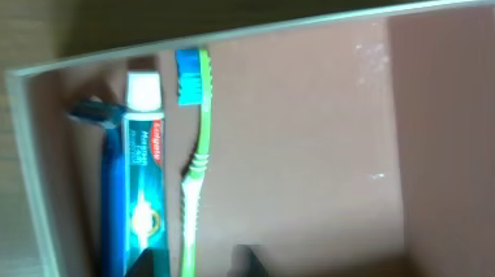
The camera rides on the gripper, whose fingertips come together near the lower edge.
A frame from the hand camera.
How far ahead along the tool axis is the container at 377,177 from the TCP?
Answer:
~5.6 inches
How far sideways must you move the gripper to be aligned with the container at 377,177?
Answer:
right by 4.5 inches
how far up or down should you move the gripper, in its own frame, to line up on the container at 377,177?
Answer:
down by 2.9 inches
